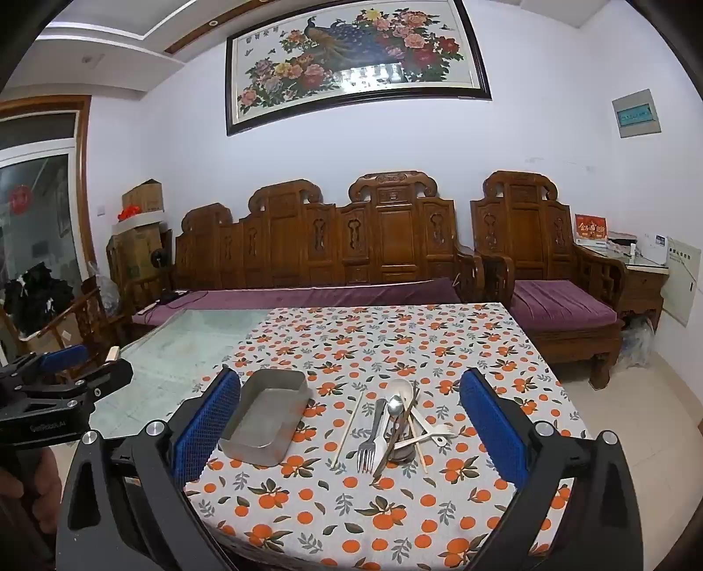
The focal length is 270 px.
Of the metal fork at (369, 445) and point (273, 313), the one sitting further away is point (273, 313).
The distance from the camera to the metal spoon at (394, 406) comes out to 45.3 cm.
The estimated depth of point (159, 374) from the camera is 62.5 cm.
From the viewpoint, the empty rectangular metal tin at (266, 421) is farther than point (218, 504) by approximately 18.1 cm.
Of the single pale chopstick at (347, 428) and point (284, 474), the one in front from the camera's view is point (284, 474).
The white fork at (437, 435) lies at roughly 37.8 cm from the camera.
